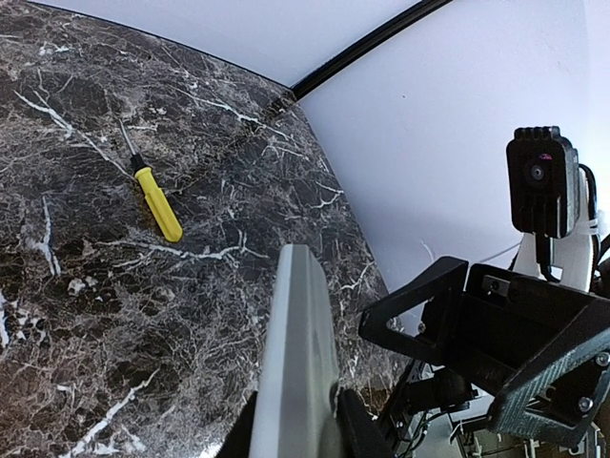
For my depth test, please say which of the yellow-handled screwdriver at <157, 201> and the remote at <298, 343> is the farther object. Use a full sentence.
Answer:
Between the yellow-handled screwdriver at <157, 201> and the remote at <298, 343>, the one lying at greater depth is the yellow-handled screwdriver.
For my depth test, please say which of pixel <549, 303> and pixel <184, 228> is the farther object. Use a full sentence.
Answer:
Between pixel <549, 303> and pixel <184, 228>, the one lying at greater depth is pixel <184, 228>.
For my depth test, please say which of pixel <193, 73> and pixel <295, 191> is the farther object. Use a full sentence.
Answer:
Between pixel <193, 73> and pixel <295, 191>, the one lying at greater depth is pixel <295, 191>.
